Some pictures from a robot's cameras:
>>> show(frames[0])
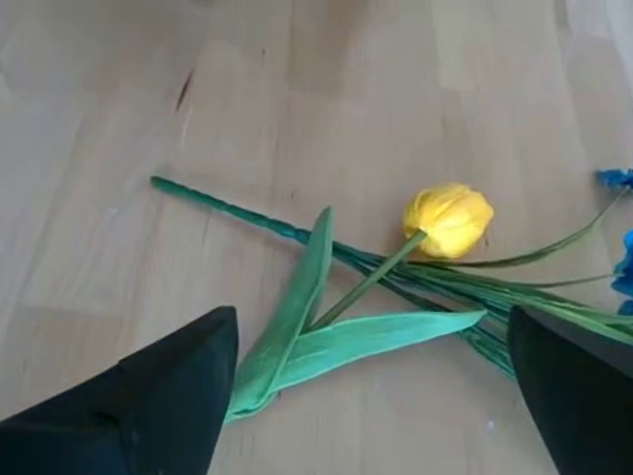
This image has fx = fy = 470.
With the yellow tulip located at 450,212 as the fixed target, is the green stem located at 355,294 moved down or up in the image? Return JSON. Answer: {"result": "up"}
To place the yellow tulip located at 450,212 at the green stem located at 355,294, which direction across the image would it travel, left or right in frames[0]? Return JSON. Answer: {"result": "left"}
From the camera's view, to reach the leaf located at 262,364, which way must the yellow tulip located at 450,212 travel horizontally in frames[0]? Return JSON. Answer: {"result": "left"}
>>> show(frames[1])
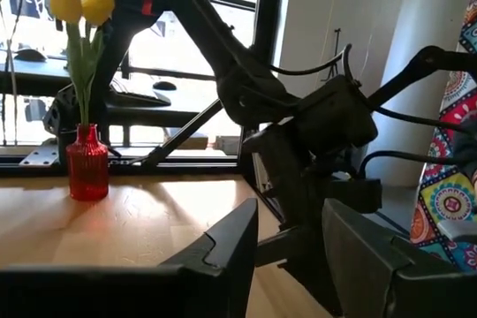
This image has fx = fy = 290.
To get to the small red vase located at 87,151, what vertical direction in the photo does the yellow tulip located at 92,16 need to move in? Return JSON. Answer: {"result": "down"}
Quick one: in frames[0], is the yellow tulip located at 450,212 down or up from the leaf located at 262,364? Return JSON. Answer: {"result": "up"}
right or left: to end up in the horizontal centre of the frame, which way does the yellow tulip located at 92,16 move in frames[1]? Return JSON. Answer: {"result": "right"}
